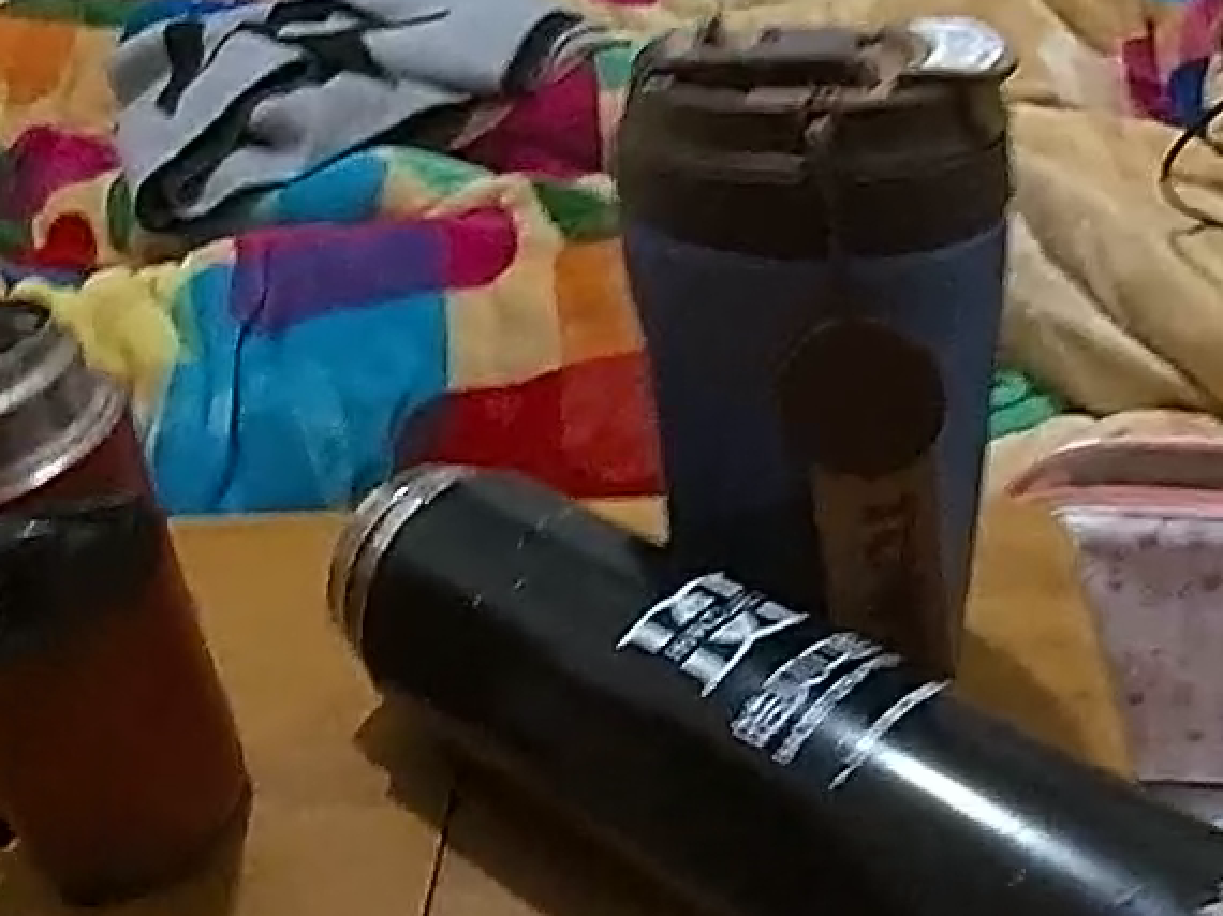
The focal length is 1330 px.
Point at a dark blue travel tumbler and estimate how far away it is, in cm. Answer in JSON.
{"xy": [812, 185], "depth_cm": 22.5}
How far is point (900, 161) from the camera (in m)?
0.23
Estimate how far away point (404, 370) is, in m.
0.58
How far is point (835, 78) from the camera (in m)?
0.24
